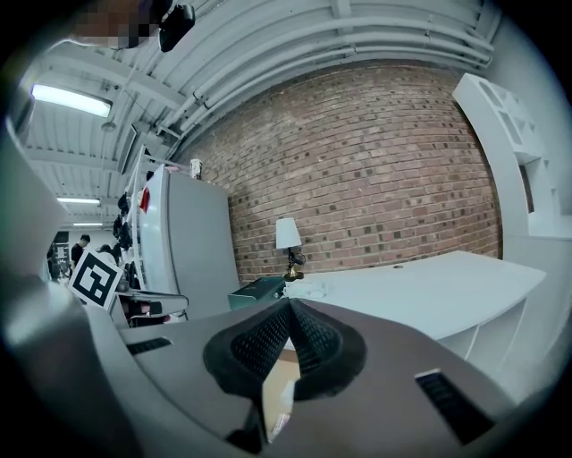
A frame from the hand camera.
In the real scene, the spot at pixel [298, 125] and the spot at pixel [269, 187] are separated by 23.4 inches, point to point.
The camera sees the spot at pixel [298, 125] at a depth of 38.8 inches.
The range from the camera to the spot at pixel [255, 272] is 43.3 inches.
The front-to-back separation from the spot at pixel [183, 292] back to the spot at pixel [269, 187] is 17.2 inches.
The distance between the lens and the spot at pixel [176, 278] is 24.0 inches.
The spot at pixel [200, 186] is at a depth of 34.3 inches.
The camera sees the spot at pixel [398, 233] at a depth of 28.3 inches.
